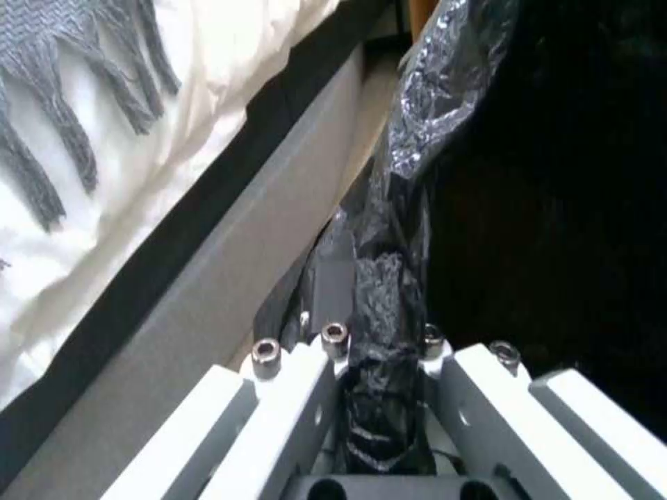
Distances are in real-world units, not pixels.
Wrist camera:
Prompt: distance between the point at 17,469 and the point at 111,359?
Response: Approx. 10.4 centimetres

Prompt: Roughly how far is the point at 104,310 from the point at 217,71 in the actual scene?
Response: Approx. 26.3 centimetres

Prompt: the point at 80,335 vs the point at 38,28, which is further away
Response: The point at 80,335

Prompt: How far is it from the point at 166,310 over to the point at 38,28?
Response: Approx. 26.7 centimetres

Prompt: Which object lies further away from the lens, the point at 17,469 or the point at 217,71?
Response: The point at 217,71

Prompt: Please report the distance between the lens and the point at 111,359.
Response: Approx. 39.6 centimetres

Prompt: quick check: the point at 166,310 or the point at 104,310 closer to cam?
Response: The point at 104,310

